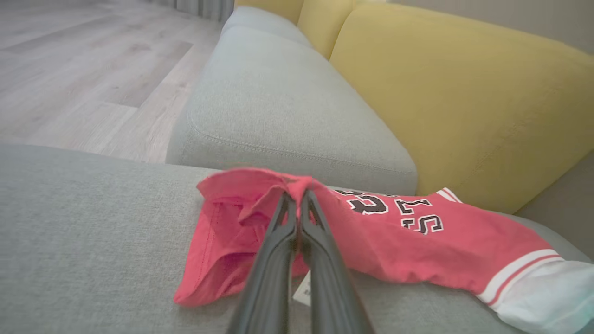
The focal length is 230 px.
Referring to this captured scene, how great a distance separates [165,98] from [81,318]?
118.1cm

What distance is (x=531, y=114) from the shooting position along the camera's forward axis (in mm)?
411

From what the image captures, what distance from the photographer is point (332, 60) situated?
4.196ft

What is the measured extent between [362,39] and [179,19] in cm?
235.9

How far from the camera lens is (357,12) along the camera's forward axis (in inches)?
43.80

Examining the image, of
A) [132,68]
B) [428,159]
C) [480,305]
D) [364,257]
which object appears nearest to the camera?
[364,257]

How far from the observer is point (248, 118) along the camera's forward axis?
43.5 cm

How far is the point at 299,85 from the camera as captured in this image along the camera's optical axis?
626mm

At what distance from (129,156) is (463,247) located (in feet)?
2.954

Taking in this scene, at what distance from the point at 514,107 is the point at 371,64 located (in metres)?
0.590

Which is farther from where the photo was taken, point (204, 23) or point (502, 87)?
point (204, 23)

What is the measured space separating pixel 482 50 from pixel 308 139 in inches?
18.34

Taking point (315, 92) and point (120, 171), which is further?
point (315, 92)

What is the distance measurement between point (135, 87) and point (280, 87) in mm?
916

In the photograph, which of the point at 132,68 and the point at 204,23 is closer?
the point at 132,68

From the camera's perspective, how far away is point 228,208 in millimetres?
209

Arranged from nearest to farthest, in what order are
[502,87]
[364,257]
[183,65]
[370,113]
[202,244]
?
[364,257] → [202,244] → [502,87] → [370,113] → [183,65]

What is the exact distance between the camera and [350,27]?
1129 millimetres

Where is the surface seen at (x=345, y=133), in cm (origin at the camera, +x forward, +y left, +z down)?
(50.5, -10.7, -9.7)

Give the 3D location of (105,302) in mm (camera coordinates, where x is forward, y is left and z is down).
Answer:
(138, 122, 80)

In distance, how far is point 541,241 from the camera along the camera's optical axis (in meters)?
0.277

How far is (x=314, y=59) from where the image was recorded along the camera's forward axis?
1.015 meters

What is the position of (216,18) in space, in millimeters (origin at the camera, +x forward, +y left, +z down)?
(2888, 1040, -2073)
